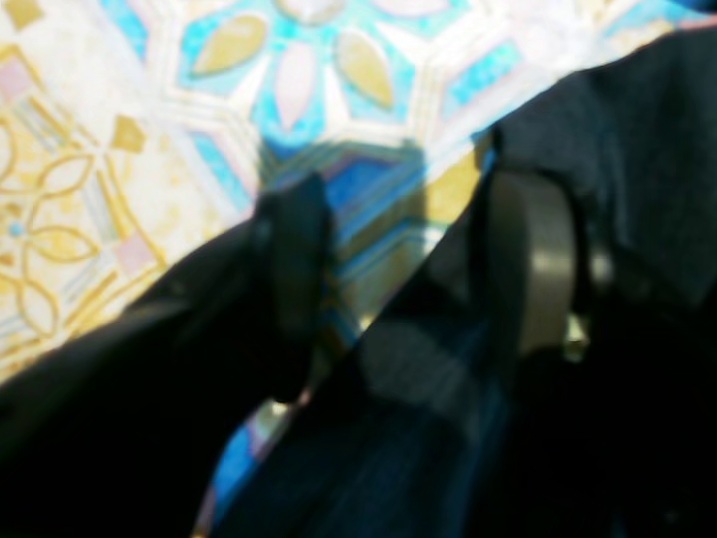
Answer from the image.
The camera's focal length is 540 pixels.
distance camera to the point at (22, 58): 123 millimeters
farther object (the point at (127, 87) | the point at (628, 207)): the point at (127, 87)
real distance the point at (182, 24) to the point at (667, 47): 100 millimeters
